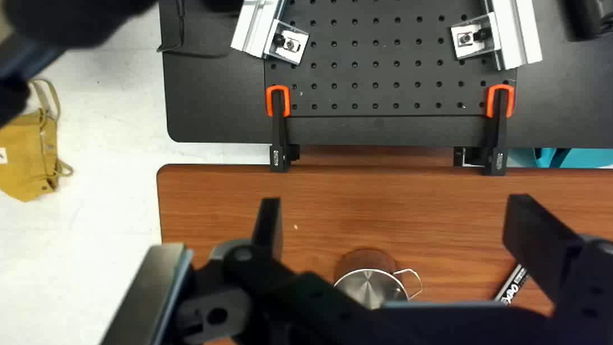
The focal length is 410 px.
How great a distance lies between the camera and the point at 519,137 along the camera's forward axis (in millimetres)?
497

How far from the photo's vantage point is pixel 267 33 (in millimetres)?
492

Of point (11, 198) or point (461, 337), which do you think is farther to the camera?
point (11, 198)

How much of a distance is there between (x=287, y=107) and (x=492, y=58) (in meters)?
0.26

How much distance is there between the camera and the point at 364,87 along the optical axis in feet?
1.69

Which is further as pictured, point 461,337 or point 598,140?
point 598,140

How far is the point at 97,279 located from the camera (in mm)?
1480

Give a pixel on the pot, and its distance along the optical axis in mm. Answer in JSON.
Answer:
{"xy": [369, 287], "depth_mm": 502}

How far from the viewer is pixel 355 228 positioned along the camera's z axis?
21.42 inches

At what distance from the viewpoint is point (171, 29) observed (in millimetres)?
536

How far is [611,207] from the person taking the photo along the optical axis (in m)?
0.49

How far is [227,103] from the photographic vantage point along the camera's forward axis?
0.55 meters

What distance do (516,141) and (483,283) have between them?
0.19 meters

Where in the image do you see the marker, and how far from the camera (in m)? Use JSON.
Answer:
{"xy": [512, 286], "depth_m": 0.516}

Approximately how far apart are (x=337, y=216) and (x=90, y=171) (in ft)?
3.76

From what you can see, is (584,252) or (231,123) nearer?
(584,252)

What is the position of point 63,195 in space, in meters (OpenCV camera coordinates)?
(-0.821, 0.079, 1.436)

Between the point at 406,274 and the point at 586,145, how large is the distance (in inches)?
10.74

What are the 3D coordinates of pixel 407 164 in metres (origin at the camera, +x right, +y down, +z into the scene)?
(0.142, -0.011, 0.579)
